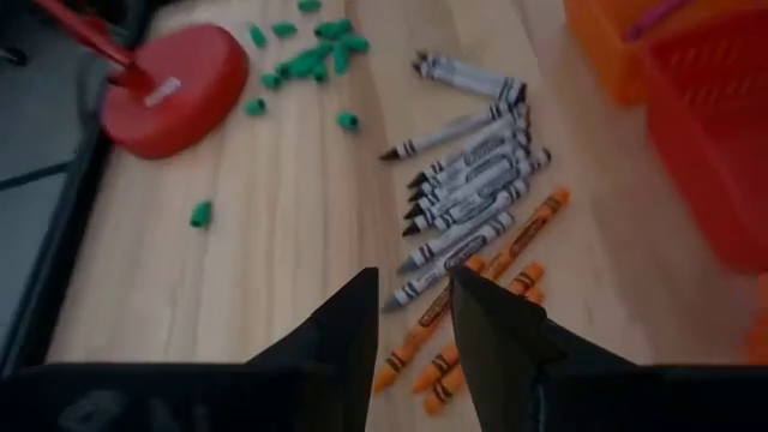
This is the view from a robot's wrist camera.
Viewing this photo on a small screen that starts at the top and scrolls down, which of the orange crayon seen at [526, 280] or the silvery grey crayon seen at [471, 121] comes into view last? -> the orange crayon
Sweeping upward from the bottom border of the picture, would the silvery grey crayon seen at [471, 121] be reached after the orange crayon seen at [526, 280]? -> yes
